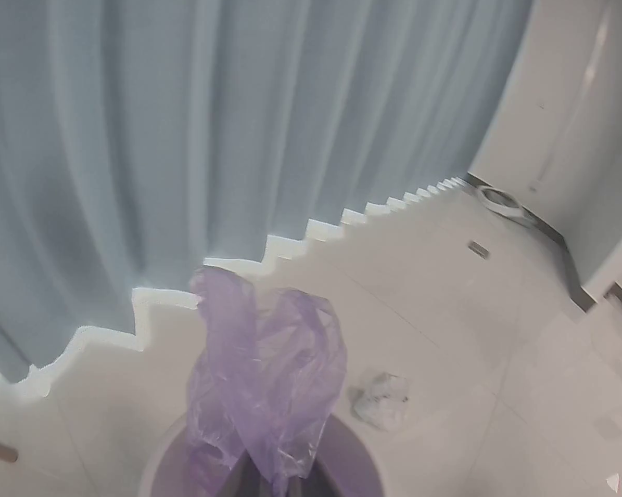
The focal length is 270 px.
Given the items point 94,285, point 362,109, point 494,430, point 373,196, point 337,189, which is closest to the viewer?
point 94,285

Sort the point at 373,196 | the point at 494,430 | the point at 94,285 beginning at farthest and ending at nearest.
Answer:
the point at 373,196
the point at 494,430
the point at 94,285

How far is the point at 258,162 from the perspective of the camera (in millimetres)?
550

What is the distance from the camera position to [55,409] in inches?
11.54

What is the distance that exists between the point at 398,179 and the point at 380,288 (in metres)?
0.644

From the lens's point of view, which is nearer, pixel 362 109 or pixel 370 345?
pixel 370 345

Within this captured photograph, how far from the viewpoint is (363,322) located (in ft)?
2.186

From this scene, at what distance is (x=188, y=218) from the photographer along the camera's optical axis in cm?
47.2

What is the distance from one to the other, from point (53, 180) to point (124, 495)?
18.95 inches

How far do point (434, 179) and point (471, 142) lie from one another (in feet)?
1.751

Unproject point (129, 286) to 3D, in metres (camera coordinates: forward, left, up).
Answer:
(0.470, 0.367, -0.068)

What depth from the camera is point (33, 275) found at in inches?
11.58

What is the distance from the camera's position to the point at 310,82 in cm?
56.3

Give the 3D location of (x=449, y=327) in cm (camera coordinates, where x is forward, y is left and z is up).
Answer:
(73.4, -41.3, -21.7)

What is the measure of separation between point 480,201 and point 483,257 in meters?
0.937

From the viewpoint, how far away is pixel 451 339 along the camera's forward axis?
2.288 ft

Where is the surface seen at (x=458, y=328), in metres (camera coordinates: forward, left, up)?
(0.740, -0.449, -0.224)

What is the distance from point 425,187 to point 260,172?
1265 mm

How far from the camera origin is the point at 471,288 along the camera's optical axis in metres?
0.926

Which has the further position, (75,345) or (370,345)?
(370,345)

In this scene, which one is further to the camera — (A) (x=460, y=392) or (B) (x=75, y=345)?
(A) (x=460, y=392)

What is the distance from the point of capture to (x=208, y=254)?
0.662m

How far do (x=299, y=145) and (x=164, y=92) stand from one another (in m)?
0.361
